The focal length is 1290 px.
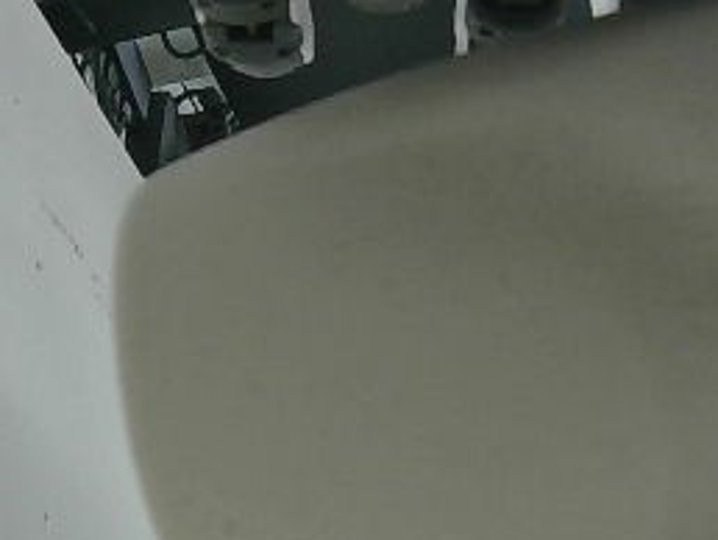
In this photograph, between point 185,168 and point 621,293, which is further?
point 185,168

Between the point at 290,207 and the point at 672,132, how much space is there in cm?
3.6

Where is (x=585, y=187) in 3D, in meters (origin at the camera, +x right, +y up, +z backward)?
(0.019, 0.007, -0.110)

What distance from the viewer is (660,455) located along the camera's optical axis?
0.354 feet

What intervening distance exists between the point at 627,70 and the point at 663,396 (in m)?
0.028

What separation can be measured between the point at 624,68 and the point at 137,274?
0.051 metres

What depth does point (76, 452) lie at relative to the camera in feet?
2.276

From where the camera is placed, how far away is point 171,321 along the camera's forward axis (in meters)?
0.125

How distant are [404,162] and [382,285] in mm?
11

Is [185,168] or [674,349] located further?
[185,168]

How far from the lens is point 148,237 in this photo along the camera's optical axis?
0.129m

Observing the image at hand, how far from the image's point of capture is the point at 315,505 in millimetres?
121

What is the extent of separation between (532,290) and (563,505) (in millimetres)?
19

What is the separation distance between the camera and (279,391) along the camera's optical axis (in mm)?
121

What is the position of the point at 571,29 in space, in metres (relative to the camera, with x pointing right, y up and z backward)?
(0.020, 0.023, -0.121)

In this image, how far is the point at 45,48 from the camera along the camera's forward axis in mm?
753

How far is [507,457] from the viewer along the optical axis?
0.113m

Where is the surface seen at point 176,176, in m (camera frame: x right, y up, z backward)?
(-0.018, 0.009, -0.131)

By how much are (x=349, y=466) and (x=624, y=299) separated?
0.030 m

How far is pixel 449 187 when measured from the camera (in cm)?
11.4
